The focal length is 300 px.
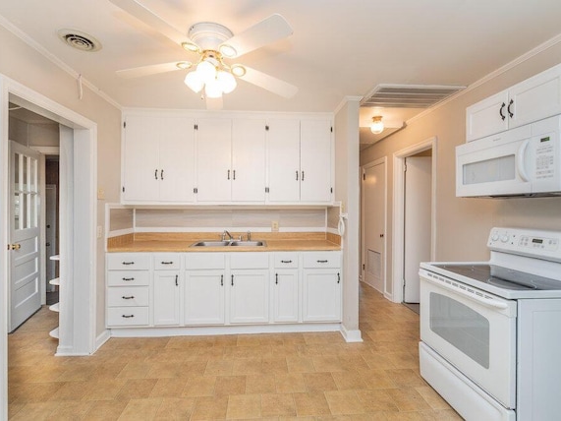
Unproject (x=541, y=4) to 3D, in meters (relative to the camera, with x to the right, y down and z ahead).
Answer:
(1.37, -1.08, 1.59)

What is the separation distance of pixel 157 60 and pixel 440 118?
268 centimetres

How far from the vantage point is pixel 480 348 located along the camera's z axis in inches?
65.6

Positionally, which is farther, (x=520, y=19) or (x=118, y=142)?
(x=118, y=142)

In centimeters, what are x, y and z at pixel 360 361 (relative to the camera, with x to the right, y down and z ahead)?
(67, 128, 254)

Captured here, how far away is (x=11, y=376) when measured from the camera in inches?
89.6

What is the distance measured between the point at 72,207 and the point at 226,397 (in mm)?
2056

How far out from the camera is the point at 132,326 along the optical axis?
293cm

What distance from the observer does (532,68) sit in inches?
81.3

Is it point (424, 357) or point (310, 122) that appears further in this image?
point (310, 122)

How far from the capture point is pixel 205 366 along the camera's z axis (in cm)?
246

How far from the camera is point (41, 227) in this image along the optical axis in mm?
3689

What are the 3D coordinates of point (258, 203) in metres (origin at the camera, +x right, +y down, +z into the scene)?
(-0.24, -0.08, 3.32)

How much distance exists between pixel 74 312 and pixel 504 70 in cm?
403

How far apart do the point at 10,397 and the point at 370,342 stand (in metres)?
2.85

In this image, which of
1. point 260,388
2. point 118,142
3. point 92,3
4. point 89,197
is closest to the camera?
point 92,3

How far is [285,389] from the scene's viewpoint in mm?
2160

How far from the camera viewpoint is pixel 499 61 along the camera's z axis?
220 centimetres

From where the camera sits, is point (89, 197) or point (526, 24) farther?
point (89, 197)

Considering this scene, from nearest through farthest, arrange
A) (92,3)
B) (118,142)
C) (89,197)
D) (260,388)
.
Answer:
(92,3) < (260,388) < (89,197) < (118,142)

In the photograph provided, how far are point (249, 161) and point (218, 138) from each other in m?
0.42

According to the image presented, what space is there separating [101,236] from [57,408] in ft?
4.55

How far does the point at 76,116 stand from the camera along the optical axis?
7.88ft
